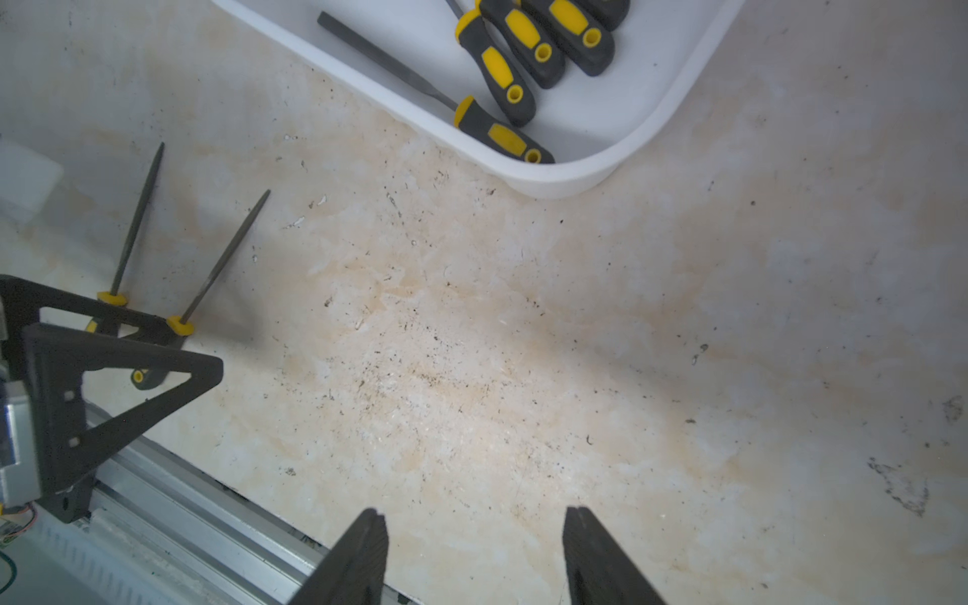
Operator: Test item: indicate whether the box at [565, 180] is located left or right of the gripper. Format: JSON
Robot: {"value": "right"}
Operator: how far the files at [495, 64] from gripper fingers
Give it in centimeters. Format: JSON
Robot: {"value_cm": 19.0}
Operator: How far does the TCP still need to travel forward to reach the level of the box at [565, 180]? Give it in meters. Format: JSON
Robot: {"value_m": 0.066}
